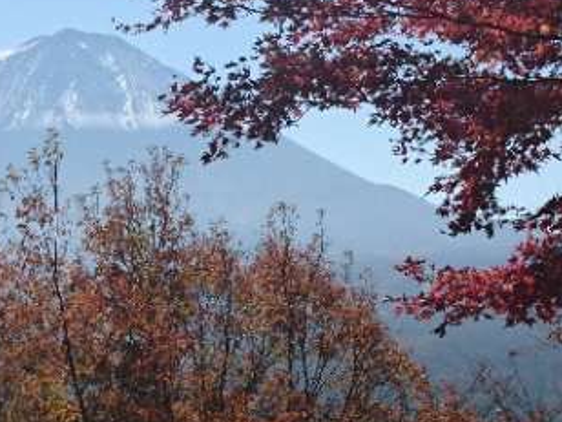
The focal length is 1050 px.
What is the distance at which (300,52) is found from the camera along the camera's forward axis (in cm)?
691

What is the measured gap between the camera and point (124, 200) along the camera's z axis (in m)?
23.7

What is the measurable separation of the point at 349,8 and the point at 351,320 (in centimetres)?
1900

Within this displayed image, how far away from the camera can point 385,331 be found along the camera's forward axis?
26.5m

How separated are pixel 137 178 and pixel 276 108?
58.5 feet

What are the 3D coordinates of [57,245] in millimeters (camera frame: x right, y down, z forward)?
(-4941, 758, 22750)

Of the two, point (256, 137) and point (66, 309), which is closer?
point (256, 137)

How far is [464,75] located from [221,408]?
684 inches

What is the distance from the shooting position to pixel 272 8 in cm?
685

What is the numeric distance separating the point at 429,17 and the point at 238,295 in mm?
19000

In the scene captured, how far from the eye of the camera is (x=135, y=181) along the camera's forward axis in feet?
78.9

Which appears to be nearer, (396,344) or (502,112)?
(502,112)

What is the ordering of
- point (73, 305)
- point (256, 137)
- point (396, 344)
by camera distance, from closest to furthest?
point (256, 137) < point (73, 305) < point (396, 344)

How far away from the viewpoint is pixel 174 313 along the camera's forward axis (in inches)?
913

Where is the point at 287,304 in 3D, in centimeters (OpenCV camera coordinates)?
(14, 225, 2534)

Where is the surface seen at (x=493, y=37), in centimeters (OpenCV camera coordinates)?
(132, -108, 683)

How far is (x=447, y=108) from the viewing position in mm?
6891

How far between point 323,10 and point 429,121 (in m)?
1.00

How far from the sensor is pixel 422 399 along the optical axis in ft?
88.8

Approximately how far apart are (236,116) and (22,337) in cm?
1640

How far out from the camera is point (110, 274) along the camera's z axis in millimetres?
22780

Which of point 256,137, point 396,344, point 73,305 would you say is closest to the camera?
point 256,137

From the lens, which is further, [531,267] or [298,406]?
[298,406]
